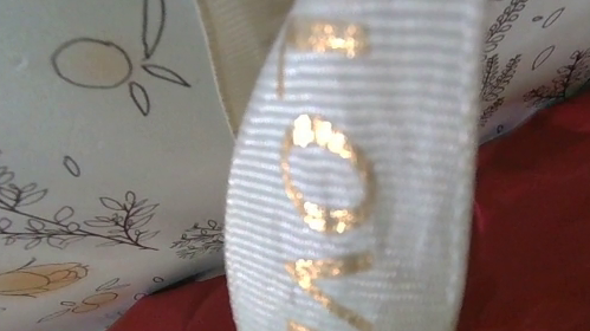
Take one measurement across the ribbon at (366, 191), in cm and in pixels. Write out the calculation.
True span ≈ 2.9 cm
Edges: (229, 180), (471, 201)
Span in pixels = √((471 − 229)² + (201 − 180)²) = 243 px
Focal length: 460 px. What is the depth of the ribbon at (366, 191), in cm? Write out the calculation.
Distance from the camera = focal length × true span / span in pixels = 460 × 2.9 / 243 = 5.5 cm
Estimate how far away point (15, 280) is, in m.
0.094
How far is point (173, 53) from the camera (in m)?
0.056
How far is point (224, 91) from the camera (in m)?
0.064
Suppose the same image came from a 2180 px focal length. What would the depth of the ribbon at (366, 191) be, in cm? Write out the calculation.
Distance from the camera = focal length × true span / span in pixels = 2180 × 2.9 / 243 = 26.0 cm
